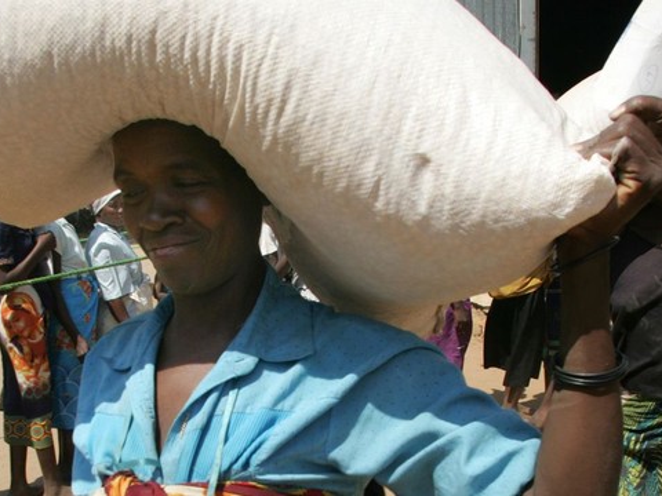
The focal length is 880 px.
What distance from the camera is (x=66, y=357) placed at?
436 centimetres

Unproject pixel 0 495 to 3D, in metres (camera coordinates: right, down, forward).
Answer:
(-1.76, 1.32, 4.60)

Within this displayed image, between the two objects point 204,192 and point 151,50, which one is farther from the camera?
point 204,192

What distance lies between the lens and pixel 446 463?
3.80ft

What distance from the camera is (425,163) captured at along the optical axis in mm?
1052

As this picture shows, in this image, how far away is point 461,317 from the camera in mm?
4955

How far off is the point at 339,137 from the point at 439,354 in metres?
0.38

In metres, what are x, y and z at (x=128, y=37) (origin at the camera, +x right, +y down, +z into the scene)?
(-0.26, -0.27, 1.11)

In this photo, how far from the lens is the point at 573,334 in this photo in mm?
1129

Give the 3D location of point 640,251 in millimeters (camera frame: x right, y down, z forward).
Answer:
(927, 10, 2690)

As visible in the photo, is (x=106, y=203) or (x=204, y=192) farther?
(x=106, y=203)

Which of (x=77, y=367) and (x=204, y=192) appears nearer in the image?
(x=204, y=192)

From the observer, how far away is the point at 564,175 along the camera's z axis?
1.01m

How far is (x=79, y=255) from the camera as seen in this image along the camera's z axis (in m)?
4.62

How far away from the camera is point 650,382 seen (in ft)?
8.74

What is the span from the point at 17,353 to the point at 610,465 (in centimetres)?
360

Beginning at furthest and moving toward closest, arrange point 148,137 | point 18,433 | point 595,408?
point 18,433 → point 148,137 → point 595,408

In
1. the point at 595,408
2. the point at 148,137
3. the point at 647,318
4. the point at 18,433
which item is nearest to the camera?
the point at 595,408

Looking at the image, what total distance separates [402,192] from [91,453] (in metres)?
0.68

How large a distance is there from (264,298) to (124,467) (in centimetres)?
33

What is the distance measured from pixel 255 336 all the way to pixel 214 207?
204mm

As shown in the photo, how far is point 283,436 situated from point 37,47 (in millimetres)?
604

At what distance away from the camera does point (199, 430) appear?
48.9 inches
